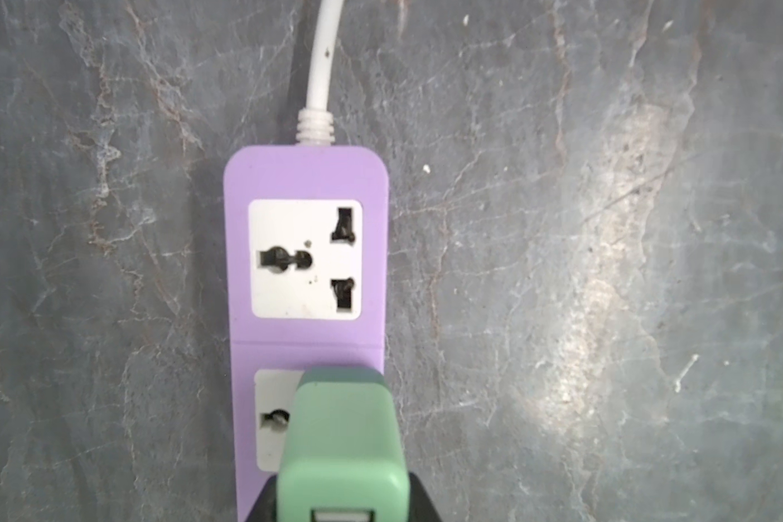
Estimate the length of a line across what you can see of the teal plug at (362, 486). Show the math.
Real span ~ 2.6 cm
Edge pixels: (276, 486), (410, 486)
Span in pixels = 410 - 276 = 134 px
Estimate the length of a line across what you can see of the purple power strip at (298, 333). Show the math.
Real span ~ 4.8 cm
Edge pixels: (230, 336), (385, 331)
Span in pixels = sqrt((385 - 230)**2 + (336 - 331)**2) = 155 px
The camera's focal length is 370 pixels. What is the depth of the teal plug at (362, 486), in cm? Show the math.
Distance from the camera = focal length * real span / span in pixels = 370 * 2.6 / 134 = 7.2 cm
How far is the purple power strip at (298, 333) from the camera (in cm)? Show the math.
Distance from the camera = focal length * real span / span in pixels = 370 * 4.8 / 155 = 11.5 cm
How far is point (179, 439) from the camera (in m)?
0.159
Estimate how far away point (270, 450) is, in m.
0.120
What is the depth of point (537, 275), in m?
0.139
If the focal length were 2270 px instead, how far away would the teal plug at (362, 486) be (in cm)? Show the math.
Distance from the camera = focal length * real span / span in pixels = 2270 * 2.6 / 134 = 44.0 cm
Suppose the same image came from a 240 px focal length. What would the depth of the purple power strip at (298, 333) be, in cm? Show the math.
Distance from the camera = focal length * real span / span in pixels = 240 * 4.8 / 155 = 7.4 cm
